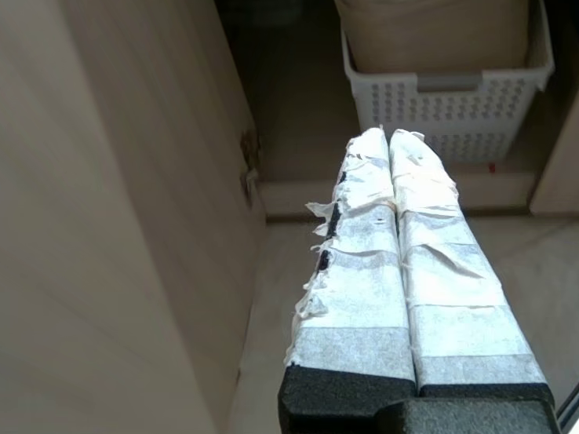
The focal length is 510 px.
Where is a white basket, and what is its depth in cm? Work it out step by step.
Location: (464, 108)
Edge pixels: (358, 111), (552, 60)
Apparent size = √((552 − 358)² + (111 − 60)²) = 201 px
Actual size ≈ 25.1 cm
Depth = focal length × actual size / apparent size = 510 × 25.1 / 201 = 63.7 cm
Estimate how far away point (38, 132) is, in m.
0.296
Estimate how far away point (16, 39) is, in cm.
27.8
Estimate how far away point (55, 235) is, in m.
0.314
